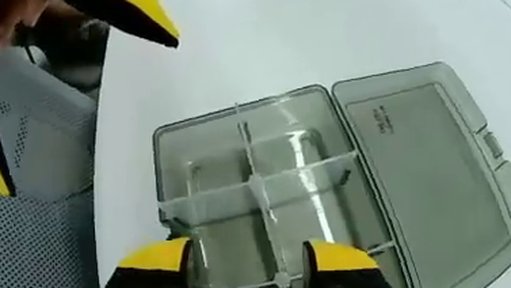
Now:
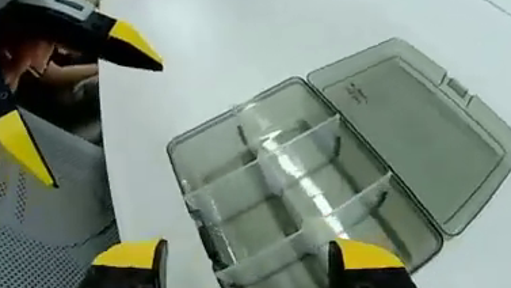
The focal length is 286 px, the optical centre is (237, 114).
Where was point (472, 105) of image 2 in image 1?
[501, 170]
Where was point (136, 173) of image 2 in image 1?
[125, 141]
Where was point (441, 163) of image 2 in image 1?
[447, 226]
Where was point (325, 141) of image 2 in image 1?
[334, 171]
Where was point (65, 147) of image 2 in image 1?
[53, 96]
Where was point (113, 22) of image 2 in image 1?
out of view
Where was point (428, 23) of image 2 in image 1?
[479, 52]
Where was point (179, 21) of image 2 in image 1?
out of view
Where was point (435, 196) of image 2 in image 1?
[429, 262]
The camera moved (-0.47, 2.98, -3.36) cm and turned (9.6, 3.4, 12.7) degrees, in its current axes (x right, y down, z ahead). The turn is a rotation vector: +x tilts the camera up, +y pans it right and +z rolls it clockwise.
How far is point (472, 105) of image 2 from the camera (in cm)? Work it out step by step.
In image 1: (501, 170)
Lens distortion: too large to triangulate
Estimated depth ≈ 18.0 cm
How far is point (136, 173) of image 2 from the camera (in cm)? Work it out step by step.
In image 1: (125, 141)
Lens distortion: too large to triangulate
Estimated depth ≈ 25.9 cm
